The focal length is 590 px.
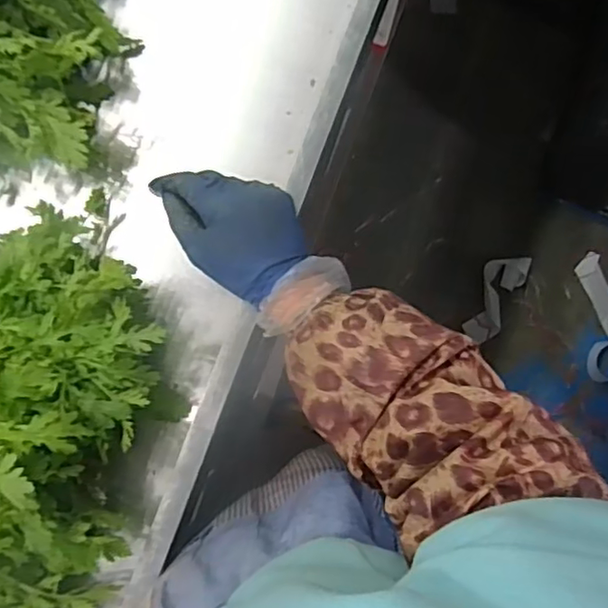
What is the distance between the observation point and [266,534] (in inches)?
16.98

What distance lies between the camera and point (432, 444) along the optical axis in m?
0.33

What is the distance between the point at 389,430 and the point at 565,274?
1.14 m

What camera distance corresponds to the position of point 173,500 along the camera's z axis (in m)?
0.46

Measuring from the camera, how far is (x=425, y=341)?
0.38m

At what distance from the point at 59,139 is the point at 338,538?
0.35m

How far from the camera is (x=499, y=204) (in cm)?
134.4

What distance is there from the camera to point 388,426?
349 millimetres

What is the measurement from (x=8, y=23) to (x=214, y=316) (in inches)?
9.52

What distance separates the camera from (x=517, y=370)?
52.19 inches

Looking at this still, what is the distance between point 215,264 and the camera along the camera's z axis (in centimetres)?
44.1

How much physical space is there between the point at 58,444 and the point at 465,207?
1.14 metres

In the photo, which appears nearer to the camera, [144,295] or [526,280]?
[144,295]

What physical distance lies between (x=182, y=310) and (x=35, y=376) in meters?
0.12

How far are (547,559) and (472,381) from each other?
0.593 ft

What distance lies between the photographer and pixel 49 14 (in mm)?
433

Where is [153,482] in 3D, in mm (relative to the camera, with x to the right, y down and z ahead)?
(-113, 142, 475)

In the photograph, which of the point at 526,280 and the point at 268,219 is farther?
the point at 526,280

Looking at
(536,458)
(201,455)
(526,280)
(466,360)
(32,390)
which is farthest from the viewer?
(526,280)

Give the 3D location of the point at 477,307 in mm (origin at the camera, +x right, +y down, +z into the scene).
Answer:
(406, 12, 1302)

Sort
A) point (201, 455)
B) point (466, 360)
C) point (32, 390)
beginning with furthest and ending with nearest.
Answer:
point (201, 455) → point (32, 390) → point (466, 360)

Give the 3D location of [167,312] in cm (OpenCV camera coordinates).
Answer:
(-10.4, 0.9, 49.4)
